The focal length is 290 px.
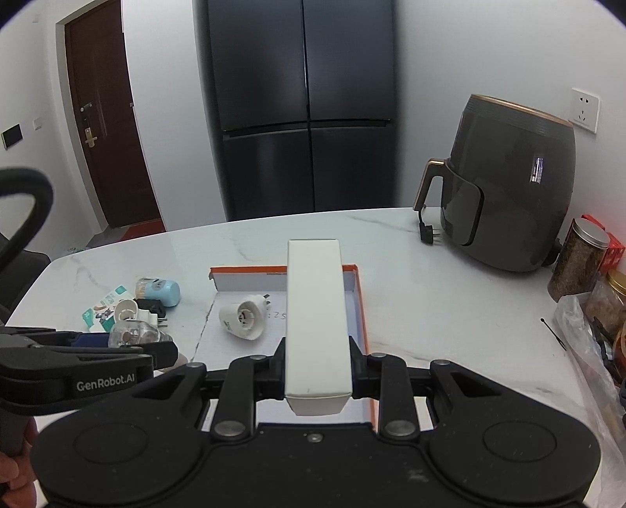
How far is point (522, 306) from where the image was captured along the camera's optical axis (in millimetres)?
401

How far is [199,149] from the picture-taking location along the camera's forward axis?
1.182 m

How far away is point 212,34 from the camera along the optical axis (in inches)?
34.92

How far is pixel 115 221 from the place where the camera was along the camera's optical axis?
2215 millimetres

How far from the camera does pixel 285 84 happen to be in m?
1.089

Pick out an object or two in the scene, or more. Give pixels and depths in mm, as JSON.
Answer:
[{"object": "white carton", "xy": [315, 313], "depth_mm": 108}]

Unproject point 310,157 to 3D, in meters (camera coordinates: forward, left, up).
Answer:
(1.313, 0.024, 0.553)

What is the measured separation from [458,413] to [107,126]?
8.738 feet

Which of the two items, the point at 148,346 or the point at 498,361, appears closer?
the point at 148,346

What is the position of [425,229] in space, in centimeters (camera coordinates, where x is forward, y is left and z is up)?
(55.0, -22.0, 8.8)

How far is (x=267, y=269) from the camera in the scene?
1.448ft

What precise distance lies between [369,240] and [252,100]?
3.193 feet

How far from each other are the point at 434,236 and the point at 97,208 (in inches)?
105.98

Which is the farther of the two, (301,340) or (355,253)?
(355,253)

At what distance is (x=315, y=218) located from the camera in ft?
2.137

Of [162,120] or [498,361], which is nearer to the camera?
[498,361]

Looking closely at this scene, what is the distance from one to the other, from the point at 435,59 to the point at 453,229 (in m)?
0.816

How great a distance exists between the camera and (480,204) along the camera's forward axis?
1.358 feet
